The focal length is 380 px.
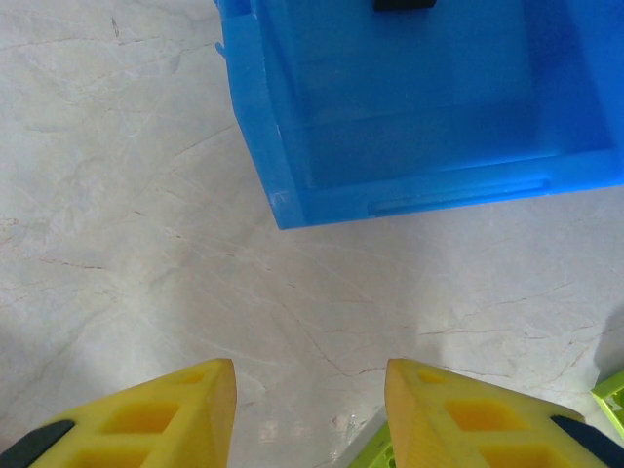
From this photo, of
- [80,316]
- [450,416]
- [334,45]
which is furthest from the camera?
[80,316]

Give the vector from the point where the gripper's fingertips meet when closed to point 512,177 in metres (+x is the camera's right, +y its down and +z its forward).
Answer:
(0.083, -0.059, 0.062)

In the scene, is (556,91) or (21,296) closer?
(556,91)

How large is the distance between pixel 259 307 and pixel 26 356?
14.8 centimetres

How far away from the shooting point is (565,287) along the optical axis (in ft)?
0.689

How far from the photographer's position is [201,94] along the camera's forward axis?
218 mm

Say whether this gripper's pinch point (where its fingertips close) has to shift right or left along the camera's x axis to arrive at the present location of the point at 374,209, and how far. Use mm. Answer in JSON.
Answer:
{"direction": "right", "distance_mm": 28}

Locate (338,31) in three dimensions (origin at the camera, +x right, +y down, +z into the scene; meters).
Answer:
(0.018, -0.111, 0.207)

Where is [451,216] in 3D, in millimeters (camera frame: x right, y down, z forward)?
(81, -10, 212)

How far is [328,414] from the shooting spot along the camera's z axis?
0.221 metres

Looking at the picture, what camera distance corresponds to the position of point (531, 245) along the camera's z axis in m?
0.210

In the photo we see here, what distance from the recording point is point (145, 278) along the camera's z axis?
22.5 cm

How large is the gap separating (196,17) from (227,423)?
21.6cm

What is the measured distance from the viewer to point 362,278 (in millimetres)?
217

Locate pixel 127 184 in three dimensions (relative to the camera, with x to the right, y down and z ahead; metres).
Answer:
(-0.105, -0.030, 0.223)

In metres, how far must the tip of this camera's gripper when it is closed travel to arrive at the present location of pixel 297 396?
0.142

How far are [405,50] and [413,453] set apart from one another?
0.648 ft

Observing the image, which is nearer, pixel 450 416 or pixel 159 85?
pixel 450 416

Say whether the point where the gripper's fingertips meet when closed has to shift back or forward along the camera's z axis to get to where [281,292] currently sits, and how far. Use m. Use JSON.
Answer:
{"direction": "forward", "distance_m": 0.127}

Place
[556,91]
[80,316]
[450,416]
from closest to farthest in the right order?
[450,416]
[556,91]
[80,316]

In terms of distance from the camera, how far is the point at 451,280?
214mm

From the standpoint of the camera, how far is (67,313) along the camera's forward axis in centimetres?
22.9

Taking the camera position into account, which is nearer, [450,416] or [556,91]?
[450,416]

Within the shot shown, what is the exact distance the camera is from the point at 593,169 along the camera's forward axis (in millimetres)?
152

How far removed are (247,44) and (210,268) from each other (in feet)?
0.471

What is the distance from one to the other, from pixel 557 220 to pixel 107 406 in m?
0.227

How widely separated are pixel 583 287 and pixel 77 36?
0.321m
